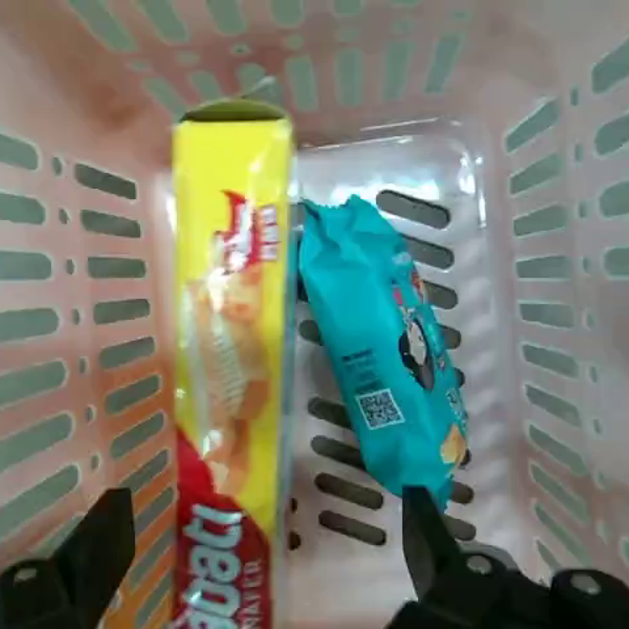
If I crop a thin strip at a time from the right side, which of the long yellow packet at 226,380 or the slim teal packet at 383,341 stays in the picture longer?
Answer:
The long yellow packet.
Which side of the slim teal packet at 383,341 needs a block so the long yellow packet at 226,380 can't slide sideways into it, left or right, from the camera's view?
Answer:
Left.
